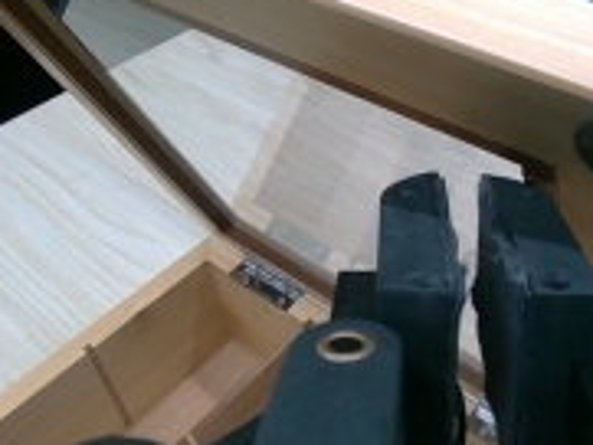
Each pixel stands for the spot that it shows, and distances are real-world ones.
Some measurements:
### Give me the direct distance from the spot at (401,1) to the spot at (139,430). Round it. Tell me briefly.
About 0.33 metres.

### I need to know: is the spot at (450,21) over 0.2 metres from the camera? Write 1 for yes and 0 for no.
0

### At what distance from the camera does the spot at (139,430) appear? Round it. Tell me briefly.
0.38 metres, roughly.

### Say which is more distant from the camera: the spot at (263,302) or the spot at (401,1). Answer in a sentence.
That would be the spot at (263,302).

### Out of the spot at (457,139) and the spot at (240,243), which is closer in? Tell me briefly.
The spot at (457,139), I think.

